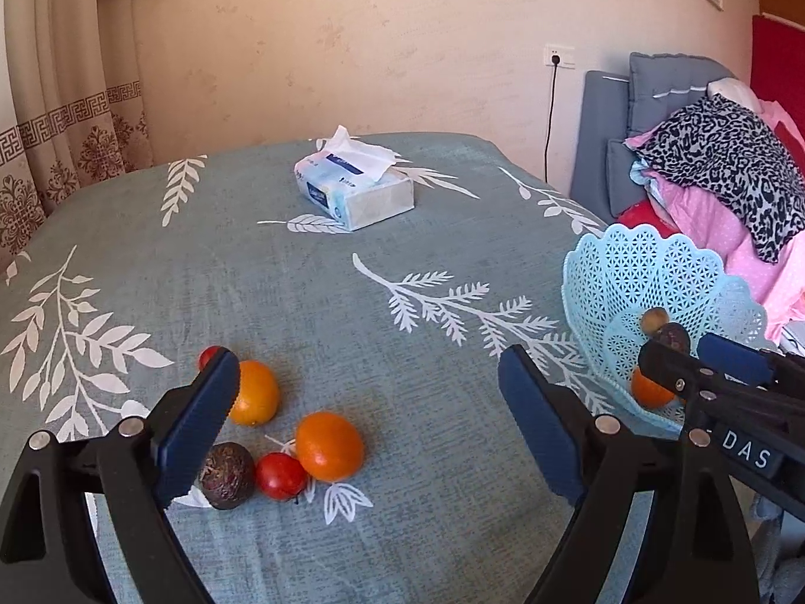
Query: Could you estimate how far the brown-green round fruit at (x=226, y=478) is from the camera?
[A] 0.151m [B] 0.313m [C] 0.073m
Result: [A]
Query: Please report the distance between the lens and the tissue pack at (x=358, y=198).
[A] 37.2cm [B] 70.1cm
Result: [A]
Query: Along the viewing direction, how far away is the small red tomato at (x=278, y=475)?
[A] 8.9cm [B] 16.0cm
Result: [B]
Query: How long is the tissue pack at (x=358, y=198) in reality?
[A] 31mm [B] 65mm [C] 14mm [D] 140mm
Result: [D]
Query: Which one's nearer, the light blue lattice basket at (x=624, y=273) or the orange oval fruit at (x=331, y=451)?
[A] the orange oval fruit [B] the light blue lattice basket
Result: [A]
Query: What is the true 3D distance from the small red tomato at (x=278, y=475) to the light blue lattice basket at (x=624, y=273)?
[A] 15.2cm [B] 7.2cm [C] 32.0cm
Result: [C]
